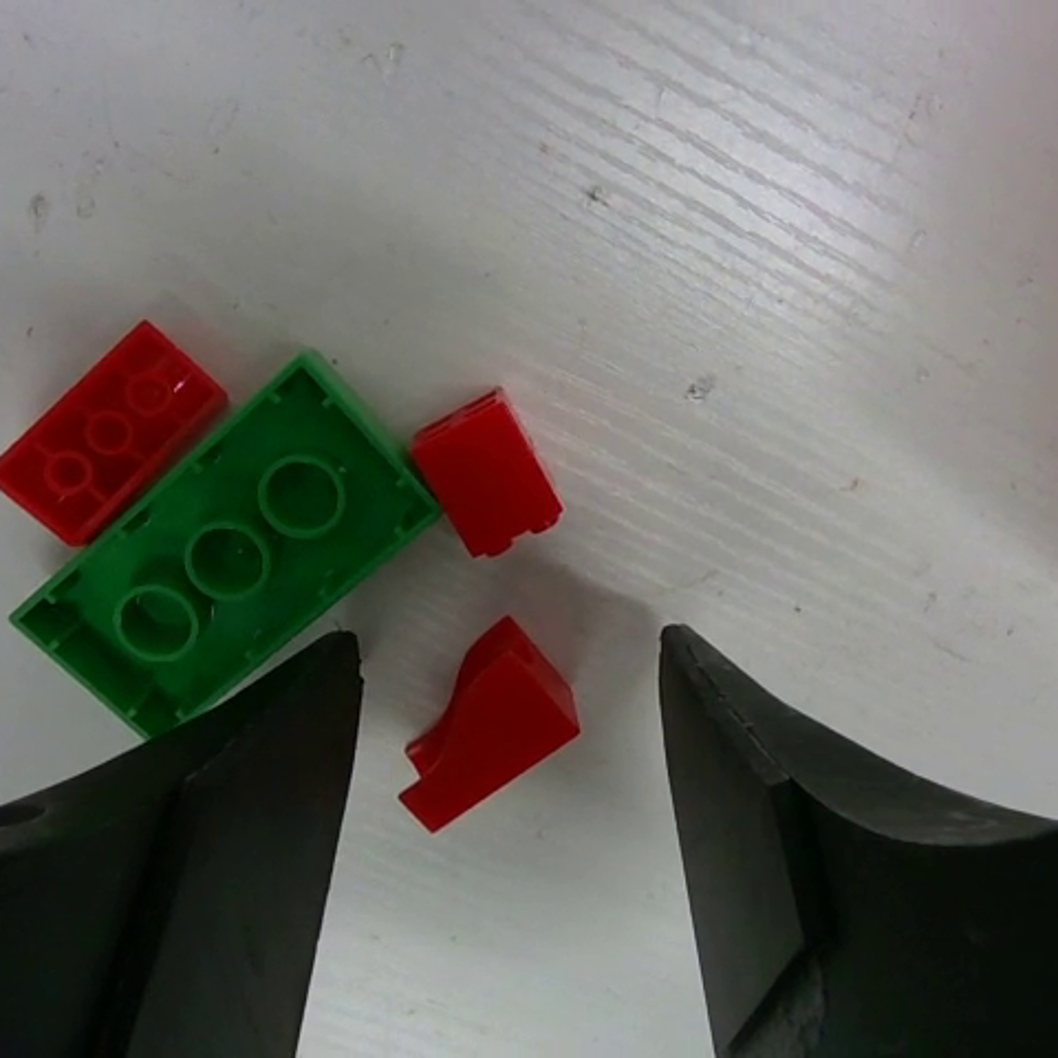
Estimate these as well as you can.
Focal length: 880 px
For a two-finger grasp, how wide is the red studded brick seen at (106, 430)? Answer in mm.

17 millimeters.

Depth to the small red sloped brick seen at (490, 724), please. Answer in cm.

14.3 centimeters.

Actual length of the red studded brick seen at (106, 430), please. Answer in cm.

3.3 centimeters.

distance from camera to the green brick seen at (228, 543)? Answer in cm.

13.6 centimeters.

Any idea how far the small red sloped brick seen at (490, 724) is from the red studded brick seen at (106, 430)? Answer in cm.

7.4 centimeters.

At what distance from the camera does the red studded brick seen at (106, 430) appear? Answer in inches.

5.0 inches.

